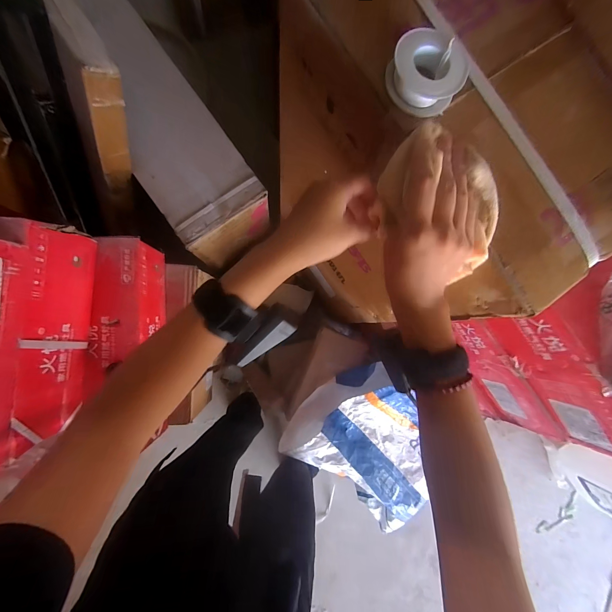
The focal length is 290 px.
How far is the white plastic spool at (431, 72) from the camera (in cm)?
25.4
